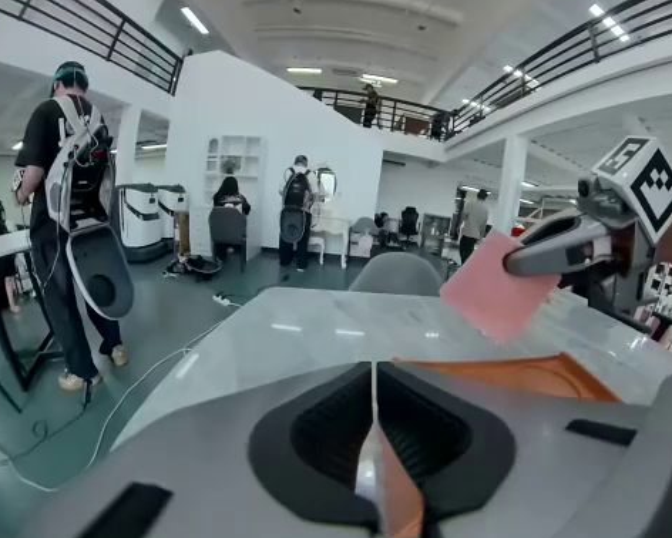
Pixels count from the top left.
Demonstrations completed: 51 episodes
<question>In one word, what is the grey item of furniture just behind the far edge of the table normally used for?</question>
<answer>Sitting</answer>
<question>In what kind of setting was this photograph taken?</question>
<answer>A large indoor workspace</answer>
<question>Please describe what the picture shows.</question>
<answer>A gripper is seen close up in front of a pale, glossy table, where another gripper holds a pink square item near an orange tray, while several people work in a large white room behind.</answer>
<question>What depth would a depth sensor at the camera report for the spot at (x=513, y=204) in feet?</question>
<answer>7.4</answer>
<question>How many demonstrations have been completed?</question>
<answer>51 episodes</answer>
